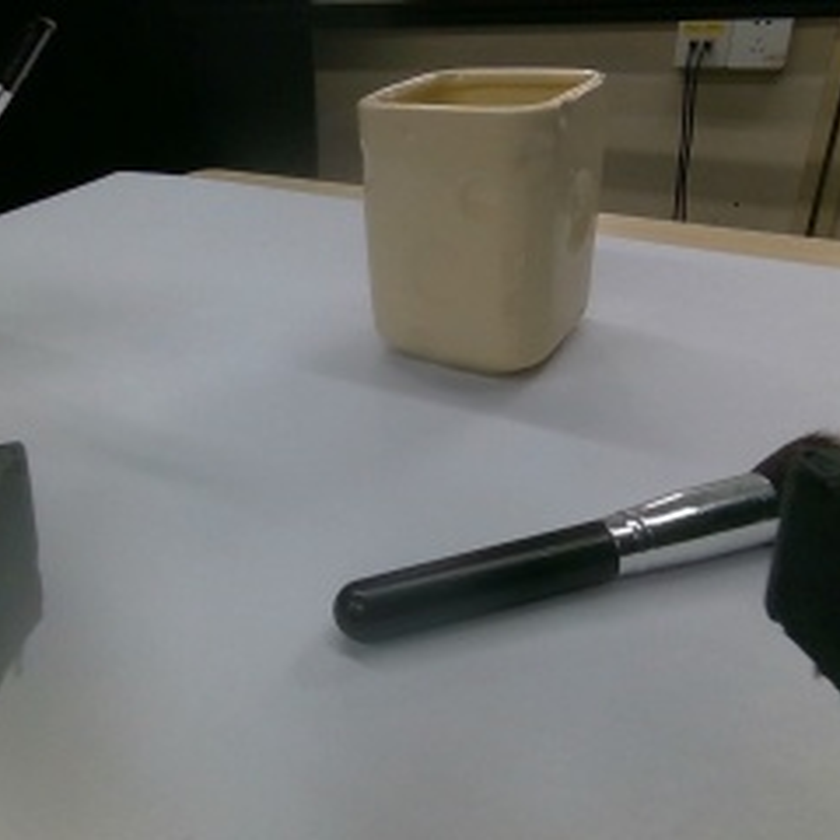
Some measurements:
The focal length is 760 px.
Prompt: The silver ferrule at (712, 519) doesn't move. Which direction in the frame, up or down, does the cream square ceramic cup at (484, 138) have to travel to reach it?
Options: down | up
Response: down

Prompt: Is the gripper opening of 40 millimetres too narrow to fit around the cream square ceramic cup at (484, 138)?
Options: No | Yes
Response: Yes

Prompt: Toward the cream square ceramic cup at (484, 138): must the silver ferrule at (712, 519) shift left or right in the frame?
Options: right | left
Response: left

